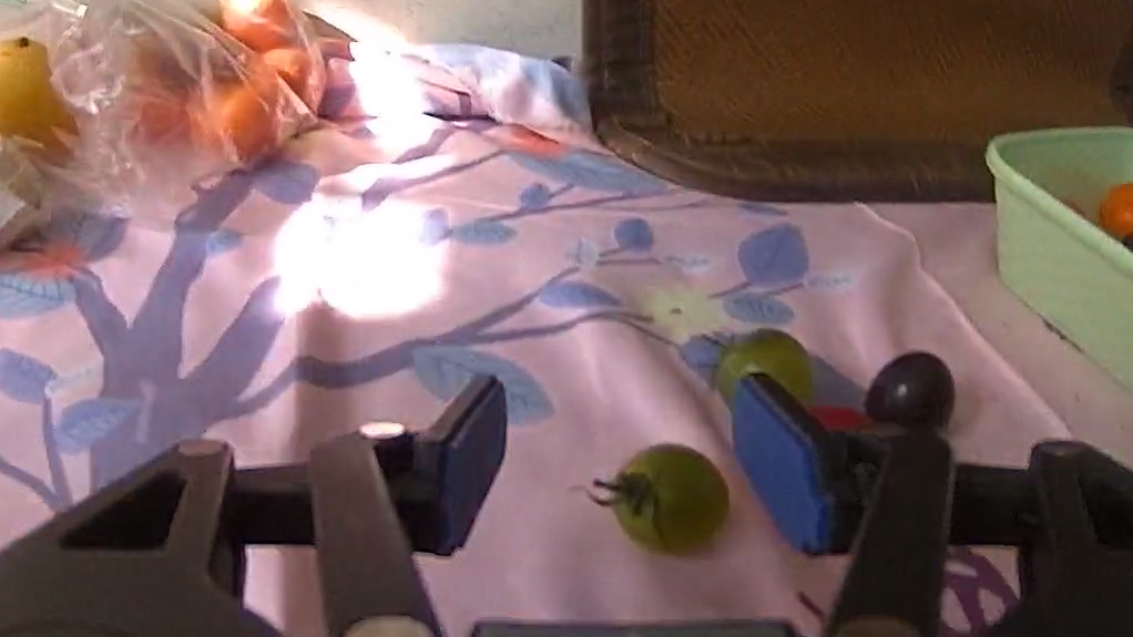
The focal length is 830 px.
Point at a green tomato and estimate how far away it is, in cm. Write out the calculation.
Pixel: (674, 499)
Opposite edges: (627, 537), (711, 461)
Size in pixels = √((711 - 627)² + (537 - 461)²) = 113 px
True size ≈ 2.6 cm
Distance = focal length × true size / size in pixels = 830 × 2.6 / 113 = 19.1 cm
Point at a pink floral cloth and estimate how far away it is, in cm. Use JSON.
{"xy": [192, 327], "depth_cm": 21.8}
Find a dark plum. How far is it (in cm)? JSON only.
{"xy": [912, 390], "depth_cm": 21.9}
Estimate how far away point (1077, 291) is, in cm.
27.4
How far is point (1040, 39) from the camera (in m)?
0.44
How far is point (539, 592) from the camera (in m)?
0.17
